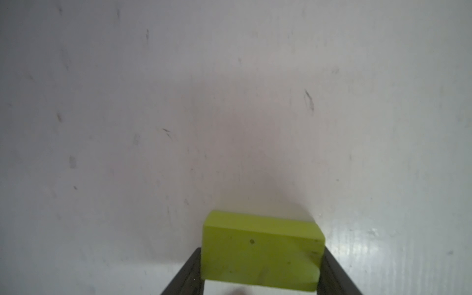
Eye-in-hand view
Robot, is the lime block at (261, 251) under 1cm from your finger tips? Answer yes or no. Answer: No.
